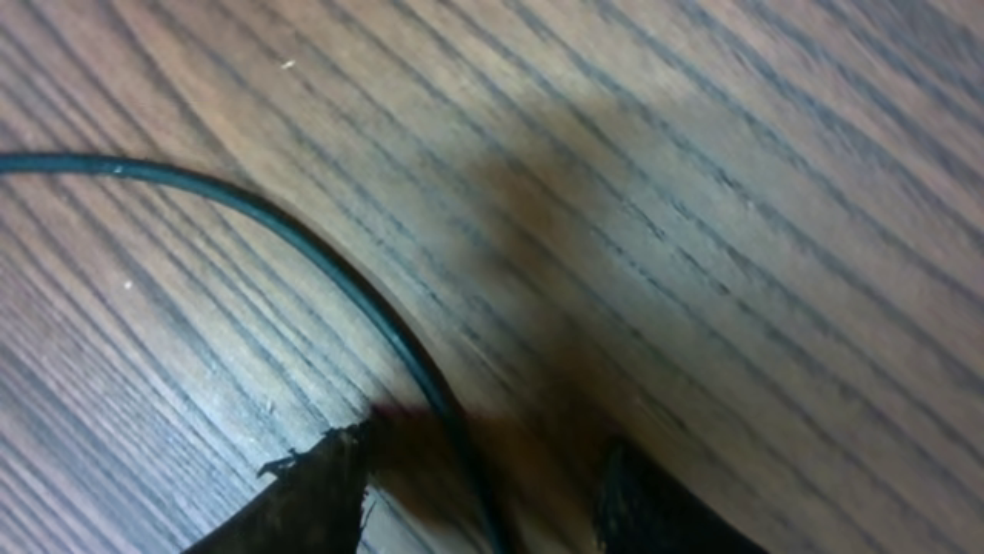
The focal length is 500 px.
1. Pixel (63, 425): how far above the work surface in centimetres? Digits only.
0.0
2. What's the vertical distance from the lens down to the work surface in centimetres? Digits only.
9.6
